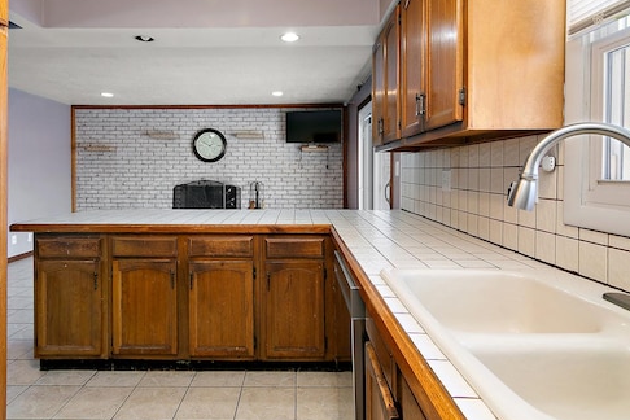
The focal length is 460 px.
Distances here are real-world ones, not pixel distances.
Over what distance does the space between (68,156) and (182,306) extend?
17.9ft

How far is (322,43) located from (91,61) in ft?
8.12

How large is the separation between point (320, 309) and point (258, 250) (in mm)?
493

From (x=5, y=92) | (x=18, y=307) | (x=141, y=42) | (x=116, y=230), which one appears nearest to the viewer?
(x=5, y=92)

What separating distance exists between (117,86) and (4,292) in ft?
15.3

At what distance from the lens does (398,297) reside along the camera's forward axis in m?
1.08

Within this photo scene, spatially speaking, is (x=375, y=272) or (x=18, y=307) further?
(x=18, y=307)

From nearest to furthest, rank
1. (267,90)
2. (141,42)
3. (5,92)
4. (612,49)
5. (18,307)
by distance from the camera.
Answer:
(612,49)
(5,92)
(141,42)
(18,307)
(267,90)

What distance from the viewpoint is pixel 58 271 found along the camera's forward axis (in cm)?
264

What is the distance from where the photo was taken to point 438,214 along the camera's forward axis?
2592 millimetres

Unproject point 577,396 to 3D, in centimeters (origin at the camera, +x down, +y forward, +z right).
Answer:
(34, 83, 47)

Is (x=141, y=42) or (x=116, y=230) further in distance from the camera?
(x=141, y=42)

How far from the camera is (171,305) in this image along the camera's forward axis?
265cm

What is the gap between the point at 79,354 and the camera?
267 cm

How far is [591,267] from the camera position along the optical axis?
124cm

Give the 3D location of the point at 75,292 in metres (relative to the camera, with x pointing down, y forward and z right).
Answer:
(0.47, 2.64, -1.37)

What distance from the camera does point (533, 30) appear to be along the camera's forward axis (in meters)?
1.39

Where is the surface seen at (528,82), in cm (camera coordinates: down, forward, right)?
(-39, 139, 65)

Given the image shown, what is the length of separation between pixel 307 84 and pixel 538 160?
192 inches

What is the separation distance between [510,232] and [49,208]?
6631mm

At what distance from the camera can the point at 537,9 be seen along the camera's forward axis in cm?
138

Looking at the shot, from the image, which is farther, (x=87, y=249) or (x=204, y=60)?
(x=204, y=60)

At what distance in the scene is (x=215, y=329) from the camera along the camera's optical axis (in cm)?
266
